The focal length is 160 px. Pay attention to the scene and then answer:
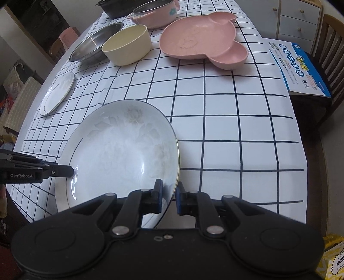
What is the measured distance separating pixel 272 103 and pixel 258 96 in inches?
0.90

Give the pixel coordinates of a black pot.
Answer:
(116, 8)

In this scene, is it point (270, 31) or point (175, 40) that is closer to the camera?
point (175, 40)

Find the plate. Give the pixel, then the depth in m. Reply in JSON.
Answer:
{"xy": [120, 150], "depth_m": 0.197}

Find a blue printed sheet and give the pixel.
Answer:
[301,69]

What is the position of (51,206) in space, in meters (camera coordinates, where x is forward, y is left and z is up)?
(0.227, 0.224, -0.111)

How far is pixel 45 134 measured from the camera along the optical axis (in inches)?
12.52

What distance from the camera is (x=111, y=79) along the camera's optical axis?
306mm

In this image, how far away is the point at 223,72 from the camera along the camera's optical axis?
0.230 m

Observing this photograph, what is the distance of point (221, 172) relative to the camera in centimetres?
17.4

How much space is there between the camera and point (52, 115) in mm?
336

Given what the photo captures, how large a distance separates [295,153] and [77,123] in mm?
373

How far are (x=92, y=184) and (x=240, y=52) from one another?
29.7cm

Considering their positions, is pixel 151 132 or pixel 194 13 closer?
pixel 151 132

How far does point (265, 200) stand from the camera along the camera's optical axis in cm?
14.6

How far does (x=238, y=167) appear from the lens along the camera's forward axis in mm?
170

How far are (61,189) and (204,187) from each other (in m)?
0.195

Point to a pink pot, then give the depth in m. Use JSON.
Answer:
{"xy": [155, 13], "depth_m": 0.295}

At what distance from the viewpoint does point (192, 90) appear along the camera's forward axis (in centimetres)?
23.2

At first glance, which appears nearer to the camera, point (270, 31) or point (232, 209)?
point (232, 209)

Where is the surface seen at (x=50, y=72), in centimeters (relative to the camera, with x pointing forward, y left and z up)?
(158.7, 166.0, 104.3)
